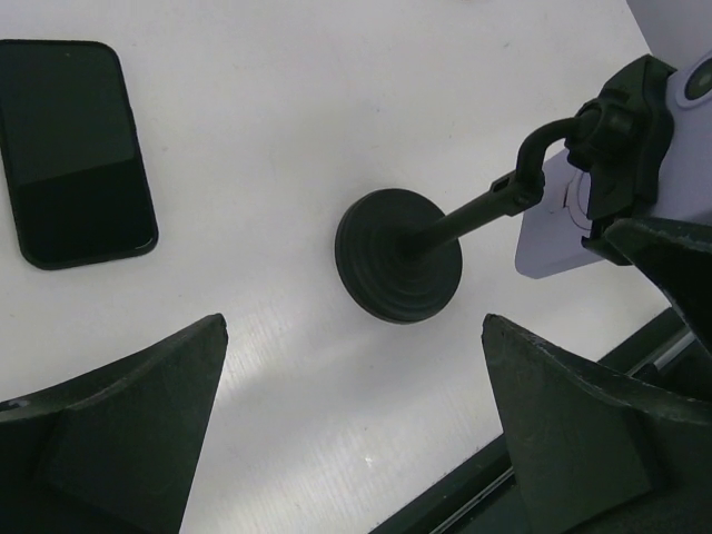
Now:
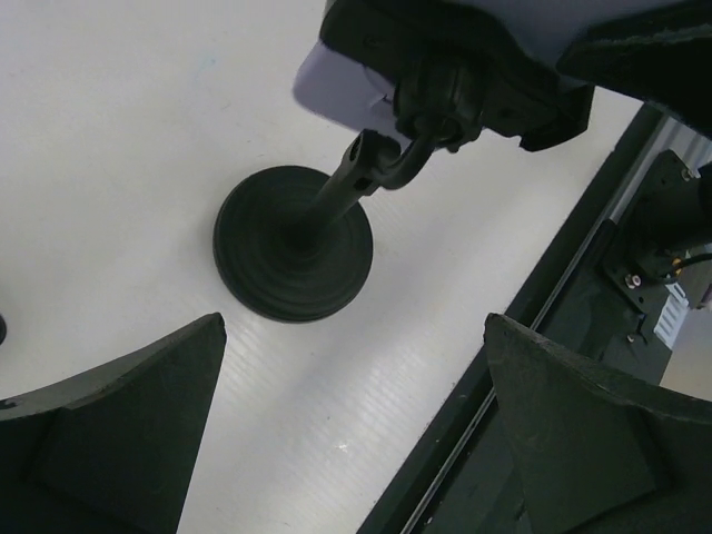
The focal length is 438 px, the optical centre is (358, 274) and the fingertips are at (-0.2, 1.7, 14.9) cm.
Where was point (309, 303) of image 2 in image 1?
[397, 305]
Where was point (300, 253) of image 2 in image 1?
[405, 261]
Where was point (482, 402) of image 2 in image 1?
[494, 479]
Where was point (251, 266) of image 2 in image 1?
[362, 259]
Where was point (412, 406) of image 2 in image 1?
[435, 452]
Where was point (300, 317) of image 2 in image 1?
[384, 316]
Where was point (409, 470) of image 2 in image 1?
[415, 510]
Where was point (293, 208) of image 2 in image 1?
[408, 227]
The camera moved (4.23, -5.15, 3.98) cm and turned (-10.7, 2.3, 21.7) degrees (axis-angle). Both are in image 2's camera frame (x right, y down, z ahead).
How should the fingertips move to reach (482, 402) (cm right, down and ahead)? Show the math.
Same point in image 1: (494, 479)
Lens distortion: small
With the camera's turn undone = (494, 479) rotated by (10.7, -2.3, -21.7) degrees = (515, 330)
Shift in y = 330 − 402 = -72 px
Pixels from centre = 330 − 274 = 56 px
Depth = (focal length × move down − pixels from centre × move ahead) / shift = (438 × (-5.15) − 56 × 3.98) / (-72) = (-2255.7 − 222.88) / (-72) = -2478.58 / (-72) = 34.4 cm
Right of the camera = (x − centre x) × depth / focal length = (482 − 358) × 34.4 / 438 = 9.7 cm
Down from the camera = (y − centre y) × depth / focal length = (402 − 274) × 34.4 / 438 = 10.1 cm
Offset = (right, down, depth) − fingertips = (9.7, 10.1, 34.4) − (-0.2, 1.7, 14.9) = (9.9, 8.4, 19.5) cm
Between the fingers? no
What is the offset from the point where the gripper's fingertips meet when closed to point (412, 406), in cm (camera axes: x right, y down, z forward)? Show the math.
Same point in image 1: (435, 452)
Lens distortion: small
With the camera's turn undone = (435, 452) rotated by (10.7, -2.3, -21.7) degrees = (456, 328)
Shift in y = 328 − 406 = -78 px
Pixels from centre = 328 − 274 = 54 px
Depth = (focal length × move down − pixels from centre × move ahead) / shift = (438 × (-5.15) − 54 × 3.98) / (-78) = (-2255.7 − 214.92) / (-78) = -2470.62 / (-78) = 31.7 cm
Right of the camera = (x − centre x) × depth / focal length = (412 − 358) × 31.7 / 438 = 3.9 cm
Down from the camera = (y − centre y) × depth / focal length = (406 − 274) × 31.7 / 438 = 9.6 cm
Offset = (right, down, depth) − fingertips = (3.9, 9.6, 31.7) − (-0.2, 1.7, 14.9) = (4.1, 7.9, 16.8) cm
Between the fingers? no
